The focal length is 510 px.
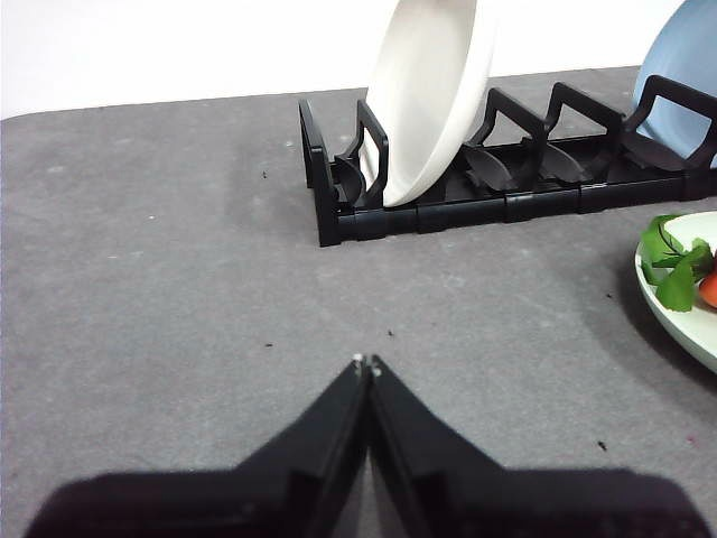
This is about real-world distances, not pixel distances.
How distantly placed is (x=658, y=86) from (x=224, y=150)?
1.412ft

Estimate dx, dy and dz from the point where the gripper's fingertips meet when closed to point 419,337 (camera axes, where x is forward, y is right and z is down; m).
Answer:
(0.176, 0.030, 0.011)

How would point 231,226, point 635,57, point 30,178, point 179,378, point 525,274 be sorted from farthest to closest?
point 635,57
point 30,178
point 231,226
point 525,274
point 179,378

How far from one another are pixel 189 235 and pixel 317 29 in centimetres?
41.1

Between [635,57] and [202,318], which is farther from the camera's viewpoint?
[635,57]

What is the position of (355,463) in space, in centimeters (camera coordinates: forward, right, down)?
(10.8, -0.2, 4.1)

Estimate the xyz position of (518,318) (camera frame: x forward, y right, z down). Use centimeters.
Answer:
(31.1, 9.2, 3.0)

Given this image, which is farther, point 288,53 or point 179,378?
point 288,53

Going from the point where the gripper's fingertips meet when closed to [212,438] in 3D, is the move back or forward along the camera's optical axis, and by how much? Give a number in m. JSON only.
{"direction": "forward", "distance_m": 0.123}

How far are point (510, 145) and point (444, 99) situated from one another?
0.157 m

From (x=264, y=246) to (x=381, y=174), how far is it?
103 millimetres

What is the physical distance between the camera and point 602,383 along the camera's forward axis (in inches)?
10.53

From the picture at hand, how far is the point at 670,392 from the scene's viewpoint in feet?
0.857

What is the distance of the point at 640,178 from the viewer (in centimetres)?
41.7

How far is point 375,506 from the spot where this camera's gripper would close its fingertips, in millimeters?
118

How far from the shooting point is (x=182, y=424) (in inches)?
9.95

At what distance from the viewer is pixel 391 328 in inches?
12.06

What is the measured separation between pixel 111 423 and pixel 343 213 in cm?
20.5

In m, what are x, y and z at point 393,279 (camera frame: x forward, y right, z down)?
(0.347, 0.018, 0.007)

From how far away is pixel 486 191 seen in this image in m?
0.432

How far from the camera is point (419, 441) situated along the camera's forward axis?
0.087 metres

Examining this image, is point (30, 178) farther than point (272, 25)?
No

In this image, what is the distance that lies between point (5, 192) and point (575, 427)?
514 millimetres

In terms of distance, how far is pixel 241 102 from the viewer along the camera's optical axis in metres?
0.678

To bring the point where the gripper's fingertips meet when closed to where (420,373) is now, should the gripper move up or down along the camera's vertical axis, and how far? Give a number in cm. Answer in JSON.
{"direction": "down", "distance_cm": 2.7}

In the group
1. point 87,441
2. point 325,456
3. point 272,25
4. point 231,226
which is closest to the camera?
point 325,456

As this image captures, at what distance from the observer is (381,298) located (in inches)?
12.99
